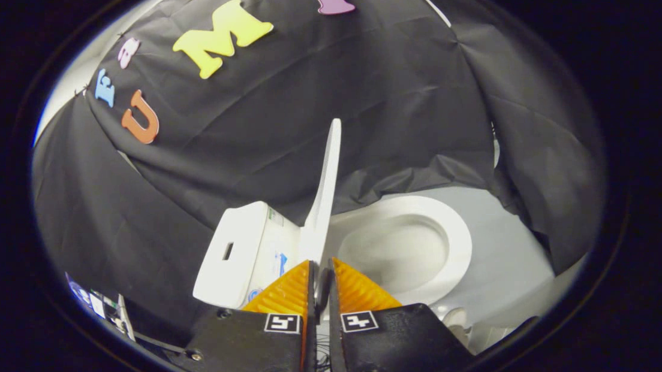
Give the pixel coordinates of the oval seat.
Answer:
[457,234]

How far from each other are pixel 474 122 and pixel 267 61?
0.976 meters

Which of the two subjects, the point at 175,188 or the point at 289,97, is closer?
the point at 289,97

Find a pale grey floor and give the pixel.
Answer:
(504, 264)

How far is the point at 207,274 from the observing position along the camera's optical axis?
38.1cm

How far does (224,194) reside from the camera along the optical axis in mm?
1202

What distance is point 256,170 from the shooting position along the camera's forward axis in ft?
3.510

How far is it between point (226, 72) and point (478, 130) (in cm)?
120.5

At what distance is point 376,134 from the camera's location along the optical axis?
0.932 meters

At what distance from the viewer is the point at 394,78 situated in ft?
2.281

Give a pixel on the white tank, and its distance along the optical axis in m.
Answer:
(234, 252), 0.411 m

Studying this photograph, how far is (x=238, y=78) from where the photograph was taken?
0.653 meters

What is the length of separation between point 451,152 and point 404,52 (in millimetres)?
625

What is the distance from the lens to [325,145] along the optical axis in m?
0.969

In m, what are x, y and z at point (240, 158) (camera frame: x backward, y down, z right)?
(-0.998, -0.179, -0.511)

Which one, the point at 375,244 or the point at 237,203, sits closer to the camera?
the point at 375,244

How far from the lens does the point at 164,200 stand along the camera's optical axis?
1.012 meters

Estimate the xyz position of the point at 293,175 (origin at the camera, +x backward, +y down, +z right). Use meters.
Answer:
(-1.103, -0.068, -0.216)

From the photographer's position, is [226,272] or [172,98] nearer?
[226,272]

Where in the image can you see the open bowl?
[394,246]

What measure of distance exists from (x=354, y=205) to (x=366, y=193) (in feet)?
0.415
